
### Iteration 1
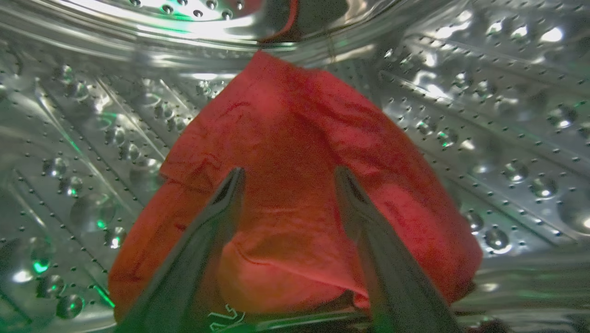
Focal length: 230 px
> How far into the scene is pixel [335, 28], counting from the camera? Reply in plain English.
The photo places pixel [335, 28] at a depth of 0.235 m.
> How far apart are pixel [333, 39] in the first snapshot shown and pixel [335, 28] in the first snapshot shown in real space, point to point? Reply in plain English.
Pixel [333, 39] in the first snapshot shown and pixel [335, 28] in the first snapshot shown sit about 0.011 m from each other.

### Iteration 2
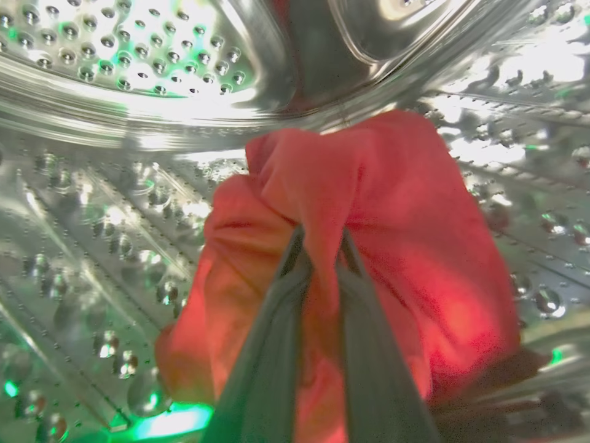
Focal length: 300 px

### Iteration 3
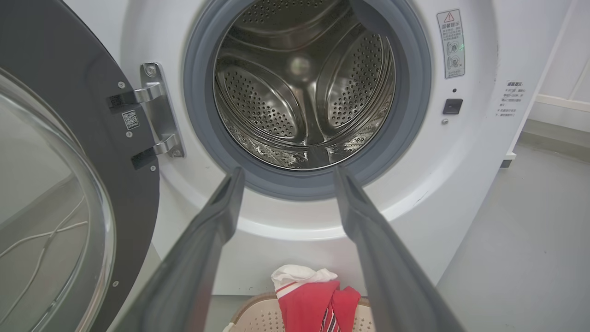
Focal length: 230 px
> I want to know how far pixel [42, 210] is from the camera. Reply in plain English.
The depth of pixel [42, 210] is 0.212 m.
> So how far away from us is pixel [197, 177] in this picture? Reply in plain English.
Measured from the camera, pixel [197, 177] is 0.390 m away.

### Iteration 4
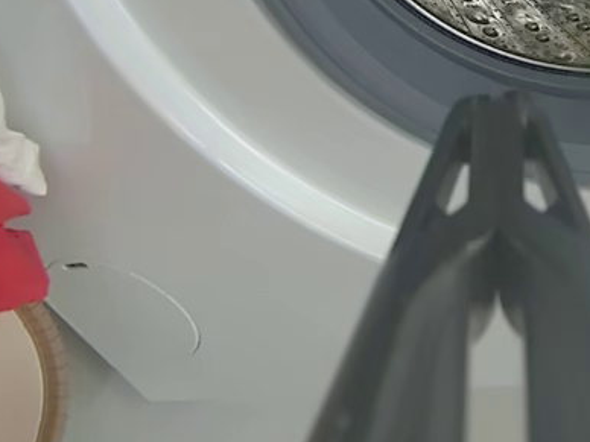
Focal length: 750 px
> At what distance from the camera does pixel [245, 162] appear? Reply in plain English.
The photo places pixel [245, 162] at a depth of 0.433 m.
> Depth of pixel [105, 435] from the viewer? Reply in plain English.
The z-distance from the camera to pixel [105, 435] is 0.673 m.
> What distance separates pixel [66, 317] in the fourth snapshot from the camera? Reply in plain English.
The camera sees pixel [66, 317] in the fourth snapshot at a depth of 0.603 m.
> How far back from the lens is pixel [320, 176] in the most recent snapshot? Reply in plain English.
From the lens, pixel [320, 176] in the most recent snapshot is about 0.438 m away.
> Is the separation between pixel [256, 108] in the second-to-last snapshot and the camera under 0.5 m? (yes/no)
No
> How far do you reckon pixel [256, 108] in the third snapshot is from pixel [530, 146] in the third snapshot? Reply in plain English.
The actual distance between pixel [256, 108] in the third snapshot and pixel [530, 146] in the third snapshot is close to 1.491 m.
